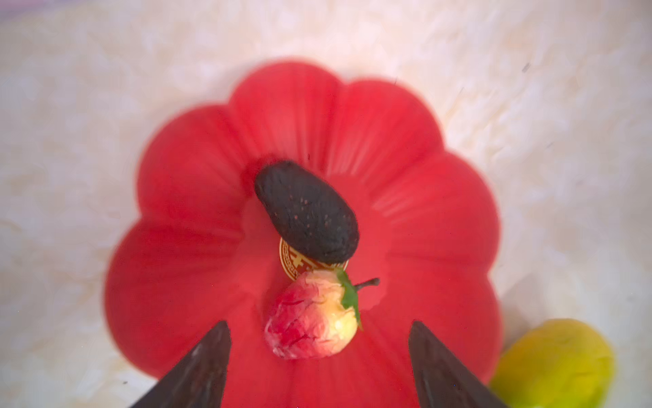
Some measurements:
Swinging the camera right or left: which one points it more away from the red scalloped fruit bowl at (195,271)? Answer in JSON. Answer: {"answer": "right"}
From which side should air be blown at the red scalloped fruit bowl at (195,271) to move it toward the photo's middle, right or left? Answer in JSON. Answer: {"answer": "left"}
